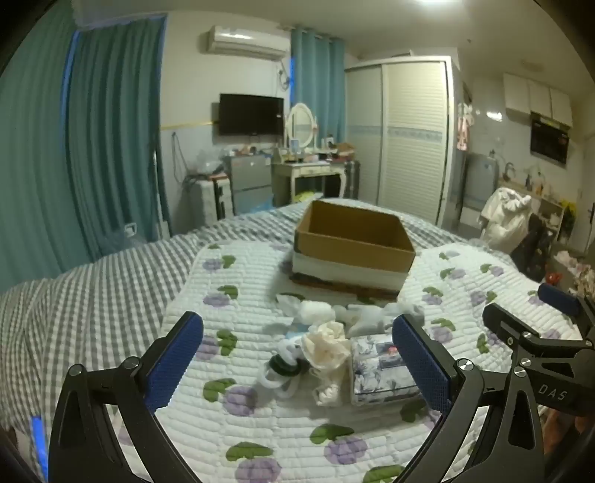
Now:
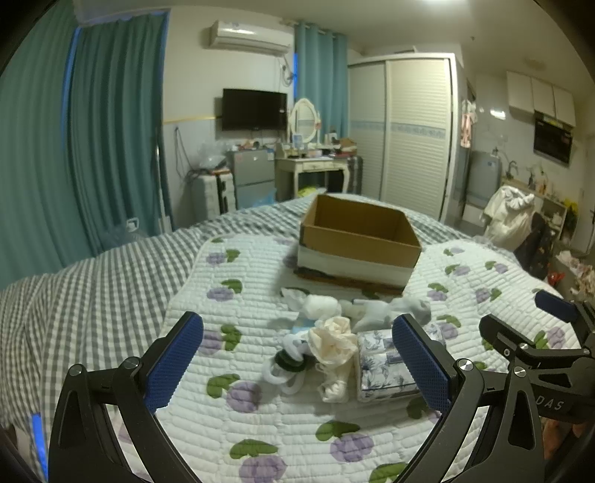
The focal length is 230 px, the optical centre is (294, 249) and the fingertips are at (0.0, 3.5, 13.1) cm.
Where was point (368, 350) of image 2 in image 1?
[361, 355]
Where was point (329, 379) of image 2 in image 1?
[323, 384]
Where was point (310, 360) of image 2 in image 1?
[304, 365]
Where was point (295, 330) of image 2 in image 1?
[290, 336]
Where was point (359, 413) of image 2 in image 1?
[353, 417]
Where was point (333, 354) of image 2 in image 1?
[327, 359]
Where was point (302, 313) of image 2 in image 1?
[297, 318]
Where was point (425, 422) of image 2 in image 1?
[418, 426]
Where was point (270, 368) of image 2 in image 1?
[265, 372]
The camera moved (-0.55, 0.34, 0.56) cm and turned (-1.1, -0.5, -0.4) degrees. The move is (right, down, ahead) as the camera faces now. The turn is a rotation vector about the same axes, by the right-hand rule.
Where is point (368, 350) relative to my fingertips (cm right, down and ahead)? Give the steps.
Same point in image 1: (361, 355)
Lens distortion: too large to triangulate
Estimated depth ≈ 23.5 cm
Right of the camera ≈ 8.4 cm
Down from the camera ≈ 11.5 cm
From the fingertips = (right, down, depth) - fingertips = (8.4, 11.5, 23.5) - (0.0, 3.5, 13.1) = (8.4, 8.0, 10.4) cm
Would the fingertips close on that exact spot? no
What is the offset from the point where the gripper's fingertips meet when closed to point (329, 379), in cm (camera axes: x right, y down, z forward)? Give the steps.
Same point in image 1: (323, 384)
Lens distortion: too large to triangulate
Estimated depth ≈ 23.9 cm
Right of the camera ≈ 4.0 cm
Down from the camera ≈ 15.4 cm
From the fingertips = (right, down, depth) - fingertips = (4.0, 15.4, 23.9) - (0.0, 3.5, 13.1) = (4.0, 11.9, 10.8) cm
Would the fingertips close on that exact spot? no
